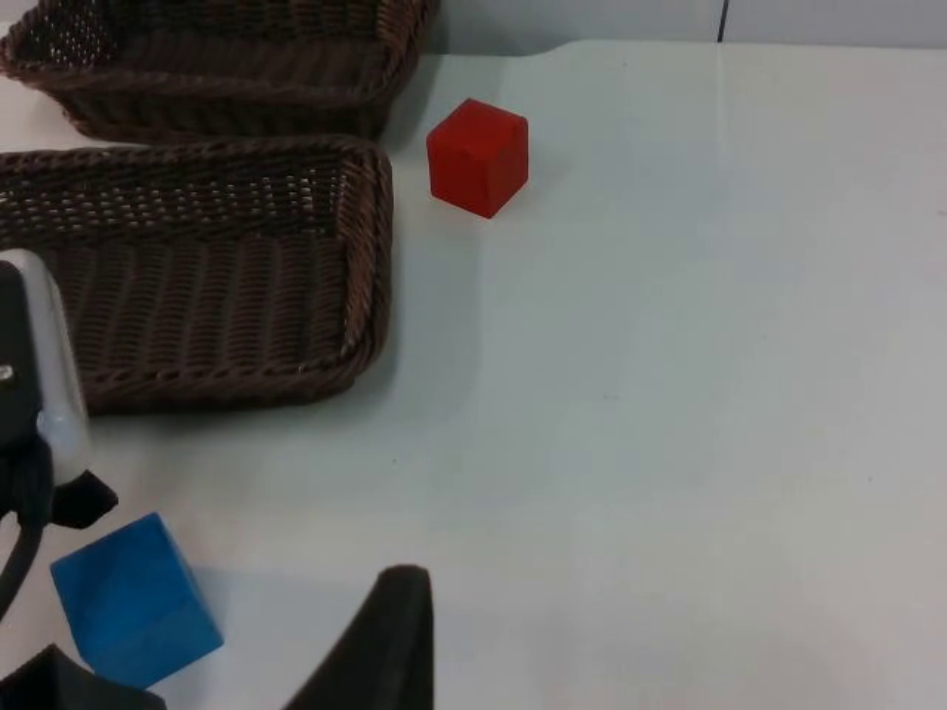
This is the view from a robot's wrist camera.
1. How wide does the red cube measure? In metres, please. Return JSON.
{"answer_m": 0.074}
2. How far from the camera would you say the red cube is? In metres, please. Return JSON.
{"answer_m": 0.559}
